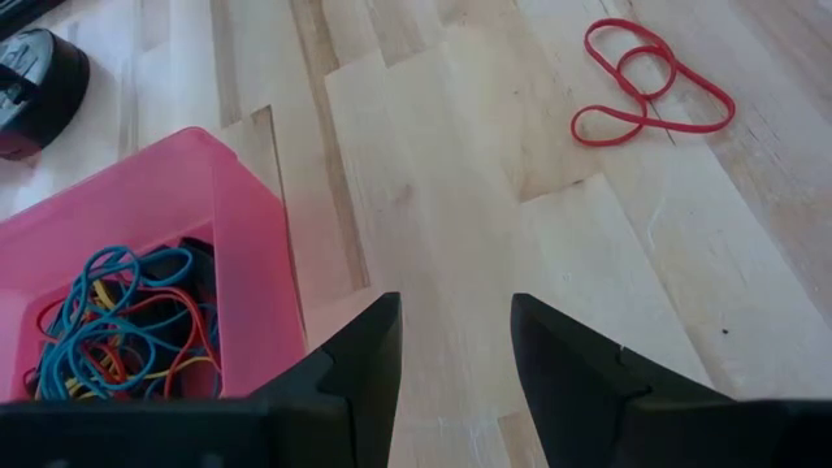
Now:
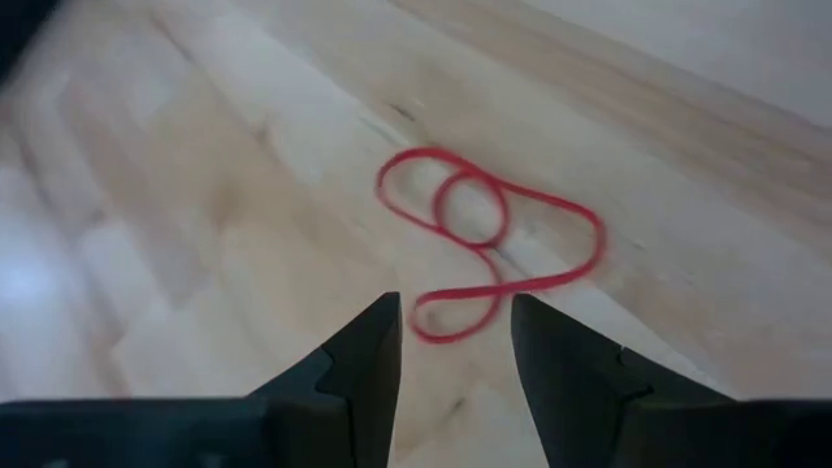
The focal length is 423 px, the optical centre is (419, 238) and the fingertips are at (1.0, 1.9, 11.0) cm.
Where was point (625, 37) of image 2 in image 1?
out of view
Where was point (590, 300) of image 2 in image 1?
[699, 154]
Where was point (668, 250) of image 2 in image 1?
[770, 140]
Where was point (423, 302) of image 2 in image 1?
[587, 110]
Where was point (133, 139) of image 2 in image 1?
out of view
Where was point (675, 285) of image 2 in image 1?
[764, 162]
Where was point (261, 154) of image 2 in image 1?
out of view
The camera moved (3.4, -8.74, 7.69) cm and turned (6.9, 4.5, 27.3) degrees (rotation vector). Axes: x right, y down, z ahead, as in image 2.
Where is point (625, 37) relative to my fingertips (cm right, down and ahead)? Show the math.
Match in image 1: out of view, so can't triangulate
Estimated depth ≈ 14.6 cm
Right of the camera = (x − centre x) × depth / focal length = (625 − 419) × 14.6 / 423 = 7.1 cm
Down from the camera = (y − centre y) × depth / focal length = (37 − 238) × 14.6 / 423 = -6.9 cm
From the fingertips = (right, down, depth) − fingertips = (7.1, -6.9, 14.6) − (1.0, 1.9, 11.0) = (6.1, -8.8, 3.6) cm
Is that point where the fingertips would close? no
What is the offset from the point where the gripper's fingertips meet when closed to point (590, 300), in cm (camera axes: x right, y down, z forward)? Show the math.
Match in image 1: (699, 154)
Lens distortion: small
Without the rotation = (699, 154) rotated by (-6.9, -4.5, -27.3) degrees = (595, 104)
Disparity in y = 104 − 300 = -196 px
Pixels from centre = 104 − 238 = -134 px
Depth = (focal length × move down − pixels from centre × move ahead) / disparity = (423 × (-8.74) − (-134) × 7.69) / (-196) = (-3697.02 − (-1030.46)) / (-196) = -2666.56 / (-196) = 13.6 cm
Right of the camera = (x − centre x) × depth / focal length = (590 − 419) × 13.6 / 423 = 5.5 cm
Down from the camera = (y − centre y) × depth / focal length = (300 − 238) × 13.6 / 423 = 2.0 cm
From the fingertips = (right, down, depth) − fingertips = (5.5, 2.0, 13.6) − (1.0, 1.9, 11.0) = (4.5, 0.1, 2.6) cm
Is that point where the fingertips would close? no
